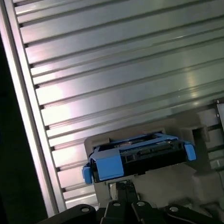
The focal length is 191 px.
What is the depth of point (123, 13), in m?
0.357
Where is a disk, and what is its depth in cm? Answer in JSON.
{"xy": [138, 154], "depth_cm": 20.0}
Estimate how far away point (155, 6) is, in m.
0.358
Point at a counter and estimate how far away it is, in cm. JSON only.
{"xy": [128, 70], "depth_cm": 35.7}
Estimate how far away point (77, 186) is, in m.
0.354
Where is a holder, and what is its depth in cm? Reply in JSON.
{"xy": [177, 186], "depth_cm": 34.9}
